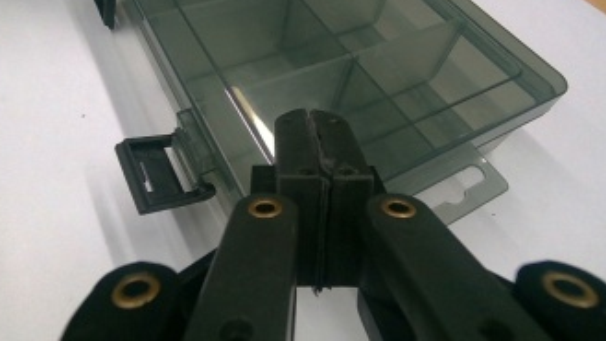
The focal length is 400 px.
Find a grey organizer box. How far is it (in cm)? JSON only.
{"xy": [291, 13], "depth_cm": 18.3}
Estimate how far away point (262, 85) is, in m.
0.132
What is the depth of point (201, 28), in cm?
16.8
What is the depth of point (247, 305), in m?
0.050
